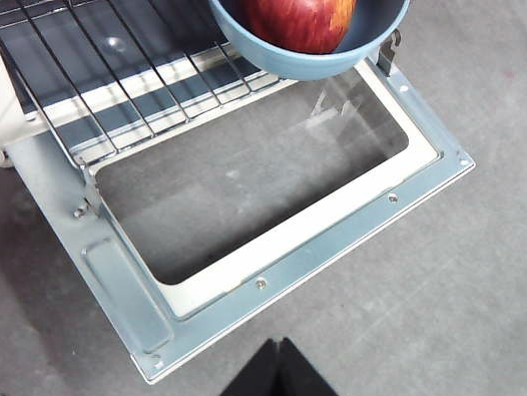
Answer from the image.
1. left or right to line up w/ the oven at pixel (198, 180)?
left
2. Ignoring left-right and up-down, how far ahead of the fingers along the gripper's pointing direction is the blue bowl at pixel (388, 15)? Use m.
approximately 0.209 m
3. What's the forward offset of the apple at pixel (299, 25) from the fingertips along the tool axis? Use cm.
approximately 19.8 cm
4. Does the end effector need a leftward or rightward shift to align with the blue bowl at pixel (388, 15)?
right
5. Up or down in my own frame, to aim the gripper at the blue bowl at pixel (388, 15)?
up
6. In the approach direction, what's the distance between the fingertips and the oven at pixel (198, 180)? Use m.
approximately 0.235 m
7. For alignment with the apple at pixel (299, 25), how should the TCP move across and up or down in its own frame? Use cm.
right: 1.1 cm; up: 9.6 cm
